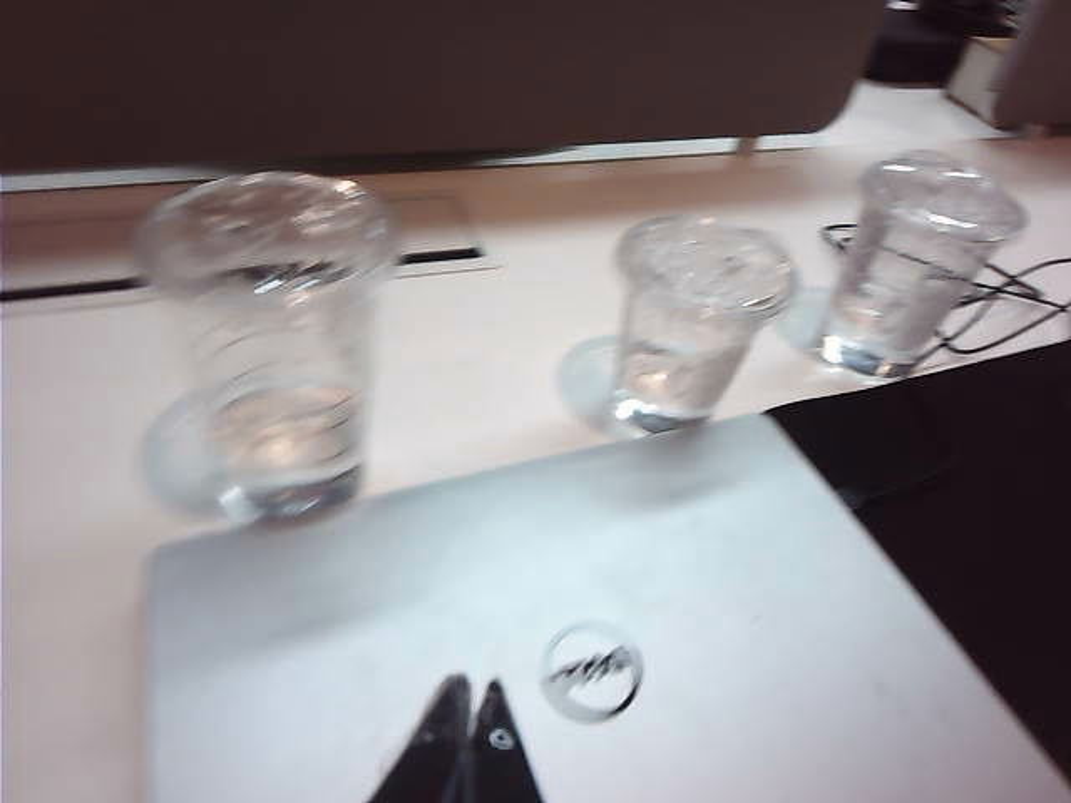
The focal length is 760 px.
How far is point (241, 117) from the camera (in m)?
0.565
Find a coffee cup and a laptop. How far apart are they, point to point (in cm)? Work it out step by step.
Coffee cup: pixel (695, 320), depth ~ 37.2 cm
Laptop: pixel (668, 586), depth ~ 34.6 cm
Offset in the image plane ~ 12.5 cm
Depth offset = 37.2 - 34.6 = 2.6 cm
Distance = sqrt(offset in the image plane**2 + depth offset**2) = sqrt(12.5**2 + 2.6**2) = 12.8 cm
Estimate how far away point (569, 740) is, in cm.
28.9
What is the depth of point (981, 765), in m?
0.302
